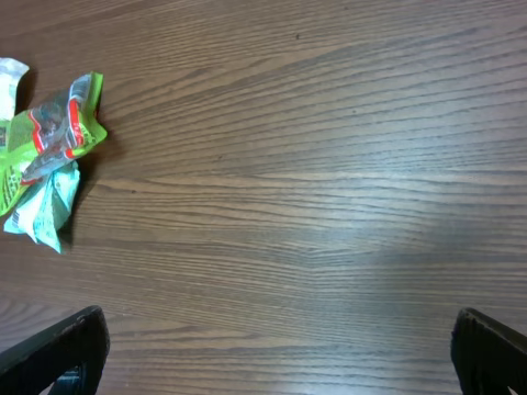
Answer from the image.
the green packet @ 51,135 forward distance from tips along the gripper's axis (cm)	32.7
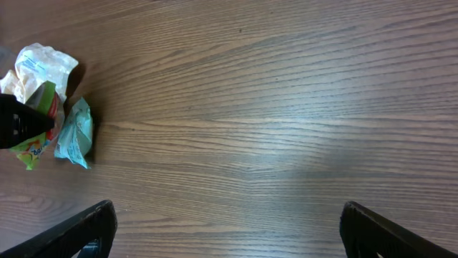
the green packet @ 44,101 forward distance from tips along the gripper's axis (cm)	27.1
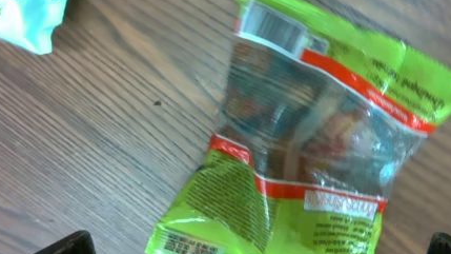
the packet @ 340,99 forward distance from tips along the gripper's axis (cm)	10.9
